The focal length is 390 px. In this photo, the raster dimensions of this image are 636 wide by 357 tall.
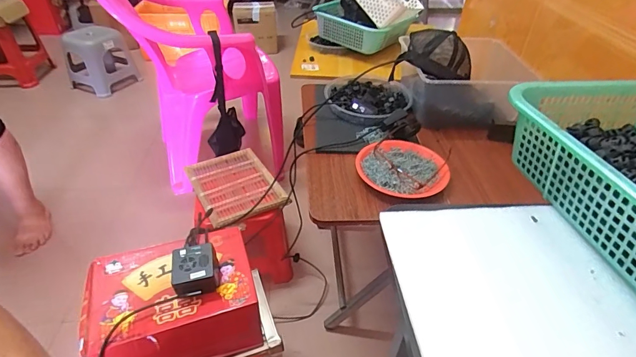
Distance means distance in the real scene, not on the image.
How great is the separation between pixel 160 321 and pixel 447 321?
50.6 centimetres

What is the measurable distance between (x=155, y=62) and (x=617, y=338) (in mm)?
1364

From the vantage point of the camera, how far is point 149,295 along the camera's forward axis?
0.716m

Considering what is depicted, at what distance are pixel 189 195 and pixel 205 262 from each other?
36.07 inches

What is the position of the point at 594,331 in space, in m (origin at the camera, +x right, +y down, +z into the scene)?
(0.241, 0.134, 0.340)

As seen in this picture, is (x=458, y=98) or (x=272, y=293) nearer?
(x=458, y=98)

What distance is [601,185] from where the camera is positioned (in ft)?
1.252

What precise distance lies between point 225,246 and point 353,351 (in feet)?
1.695

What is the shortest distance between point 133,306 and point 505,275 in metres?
0.604

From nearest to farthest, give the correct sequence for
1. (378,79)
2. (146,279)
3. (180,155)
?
(146,279) → (378,79) → (180,155)

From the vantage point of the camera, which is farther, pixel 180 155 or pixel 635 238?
pixel 180 155

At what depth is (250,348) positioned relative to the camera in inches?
30.47

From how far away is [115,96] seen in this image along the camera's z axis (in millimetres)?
2130

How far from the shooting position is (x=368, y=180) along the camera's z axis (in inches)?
31.97

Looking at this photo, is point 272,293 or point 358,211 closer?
point 358,211

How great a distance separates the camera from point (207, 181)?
47.40 inches

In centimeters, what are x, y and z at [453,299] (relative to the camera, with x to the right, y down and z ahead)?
(13.0, 11.6, 37.4)

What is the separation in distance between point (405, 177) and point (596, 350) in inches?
20.70

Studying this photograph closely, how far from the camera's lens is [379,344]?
1.069 metres

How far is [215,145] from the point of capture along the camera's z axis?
1462mm

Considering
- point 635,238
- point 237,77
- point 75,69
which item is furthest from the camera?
point 75,69

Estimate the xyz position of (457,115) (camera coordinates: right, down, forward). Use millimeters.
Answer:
(363, -164, 1017)

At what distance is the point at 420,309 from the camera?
36.3 centimetres
